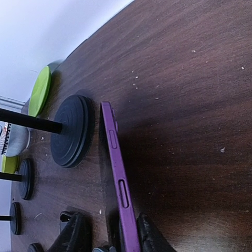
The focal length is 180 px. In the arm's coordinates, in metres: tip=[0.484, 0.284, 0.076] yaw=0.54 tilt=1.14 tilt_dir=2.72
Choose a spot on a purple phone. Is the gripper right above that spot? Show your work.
Purple phone: at (115, 158)
Going straight down, the gripper lands at: (165, 211)
Offset right in the picture ≈ 0.006 m, ignoring height (the point only appears left of the landing spot because of the viewpoint)
Offset up in the picture ≈ 0.036 m
Picture right, in the arm's axes = (cos(yaw), sin(yaw)) = (cos(0.54), sin(0.54)) = (0.858, 0.514)
Picture up, in the arm's axes = (-sin(yaw), cos(yaw)) = (-0.514, 0.858)
Move = offset right × picture right + offset up × picture up = 0.006 × (0.858, 0.514) + 0.036 × (-0.514, 0.858) = (-0.013, 0.034) m
Target = tip + move = (0.484, 0.284) + (-0.013, 0.034) = (0.471, 0.318) m
Distance to move = √((-0.013)² + 0.034²) = 0.036 m
Lined up (within 0.02 m)? 0.036 ≥ 0.02, so no
